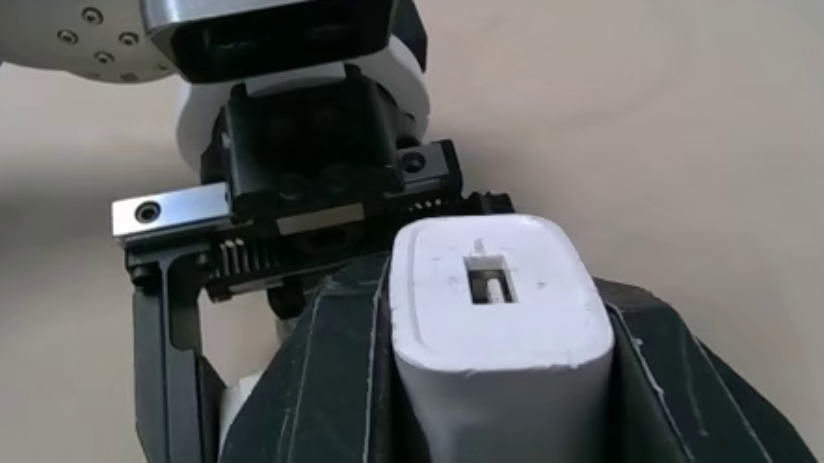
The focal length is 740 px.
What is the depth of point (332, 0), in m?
0.111
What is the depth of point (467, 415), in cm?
6.8
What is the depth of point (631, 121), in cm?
29.5
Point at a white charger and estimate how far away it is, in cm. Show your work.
Position in the image: (501, 328)
Endpoints: (413, 428), (603, 425)
Apparent size = √((603 − 413)² + (428 − 425)²) = 190 px
Physical size ≈ 1.8 cm
Distance from the camera = focal length × physical size / apparent size = 740 × 1.8 / 190 = 7.0 cm
